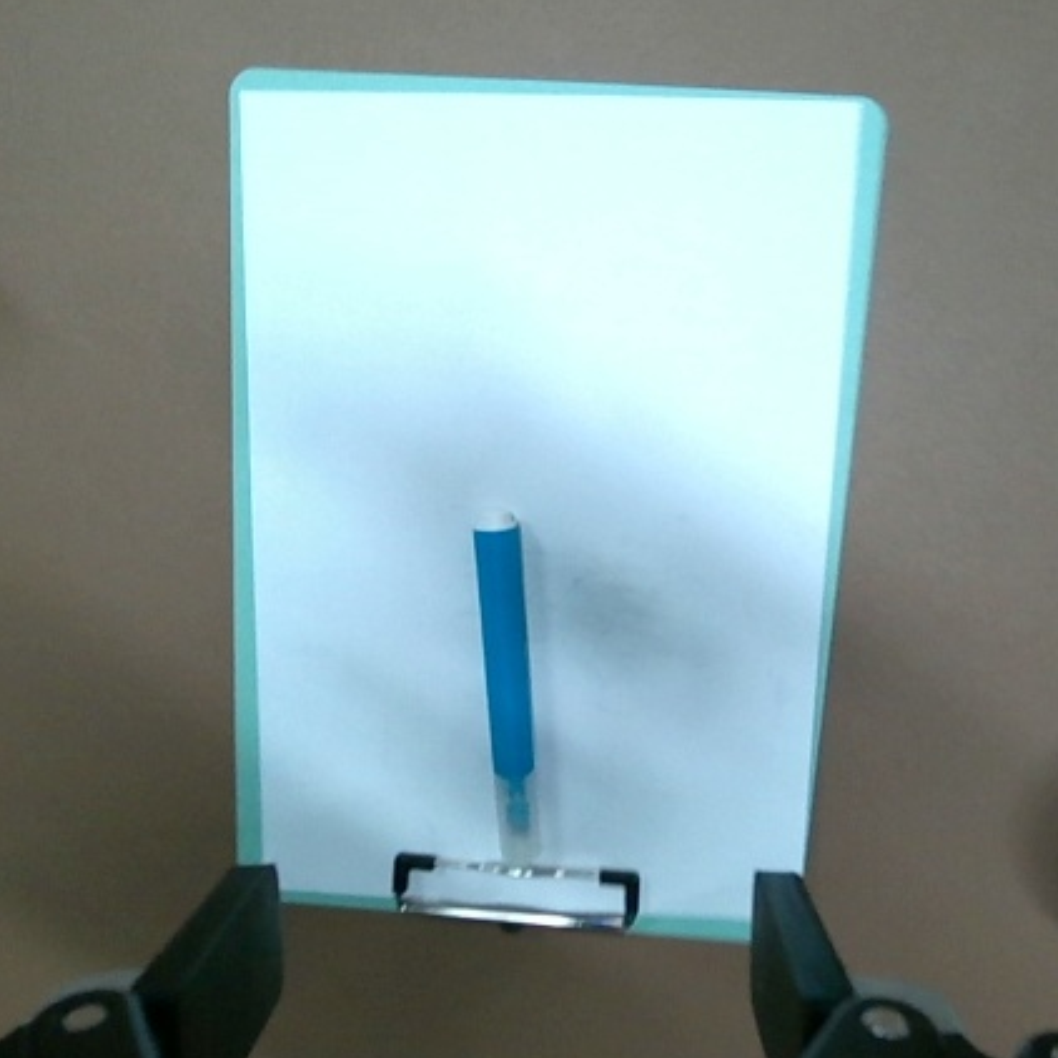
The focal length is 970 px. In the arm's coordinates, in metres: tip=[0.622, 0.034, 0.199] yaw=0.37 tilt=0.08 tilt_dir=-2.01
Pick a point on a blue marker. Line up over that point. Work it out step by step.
Blue marker: at (500, 577)
Going straight down, the gripper lands at: (582, 628)
Error right in the picture ≈ -0.029 m
Error up in the picture ≈ 0.021 m
Picture right, in the arm's axes = (cos(yaw), sin(yaw)) = (cos(0.37), sin(0.37)) = (0.932, 0.362)
Picture up, in the arm's axes = (-sin(yaw), cos(yaw)) = (-0.362, 0.932)
Move = error right × picture right + error up × picture up = -0.029 × (0.932, 0.362) + 0.021 × (-0.362, 0.932) = (-0.035, 0.009) m
New position = tip + move = (0.622, 0.034) + (-0.035, 0.009) = (0.587, 0.043) m
Distance to move = √((-0.035)² + 0.009²) = 0.036 m
Already lined up (within 0.02 m)? 0.036 ≥ 0.02, so no
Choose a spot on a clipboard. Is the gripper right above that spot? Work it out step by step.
Clipboard: at (567, 307)
Going straight down, the gripper lands at: (582, 628)
Error right in the picture ≈ -0.005 m
Error up in the picture ≈ 0.115 m
Picture right, in the arm's axes = (cos(yaw), sin(yaw)) = (cos(0.37), sin(0.37)) = (0.932, 0.362)
Picture up, in the arm's axes = (-sin(yaw), cos(yaw)) = (-0.362, 0.932)
Move = error right × picture right + error up × picture up = -0.005 × (0.932, 0.362) + 0.115 × (-0.362, 0.932) = (-0.046, 0.105) m
New position = tip + move = (0.622, 0.034) + (-0.046, 0.105) = (0.576, 0.139) m
Distance to move = √((-0.046)² + 0.105²) = 0.115 m
Lined up (within 0.02 m)? 0.115 ≥ 0.02, so no
